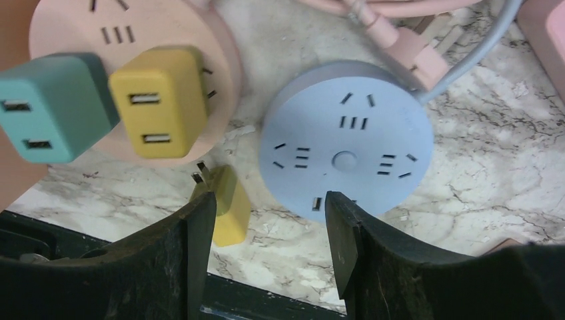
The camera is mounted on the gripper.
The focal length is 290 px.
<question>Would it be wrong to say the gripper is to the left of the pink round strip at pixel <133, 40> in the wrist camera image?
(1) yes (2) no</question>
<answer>1</answer>
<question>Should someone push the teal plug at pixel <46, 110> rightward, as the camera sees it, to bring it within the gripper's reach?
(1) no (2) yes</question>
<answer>2</answer>
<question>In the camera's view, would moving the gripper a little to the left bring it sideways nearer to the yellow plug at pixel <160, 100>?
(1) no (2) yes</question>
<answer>2</answer>
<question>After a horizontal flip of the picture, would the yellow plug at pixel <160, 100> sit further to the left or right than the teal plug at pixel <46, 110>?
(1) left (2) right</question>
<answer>1</answer>
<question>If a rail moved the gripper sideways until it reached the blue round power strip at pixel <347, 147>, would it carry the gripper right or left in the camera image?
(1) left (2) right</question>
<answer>2</answer>
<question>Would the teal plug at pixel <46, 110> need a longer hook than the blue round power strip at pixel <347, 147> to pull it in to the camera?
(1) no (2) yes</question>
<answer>1</answer>
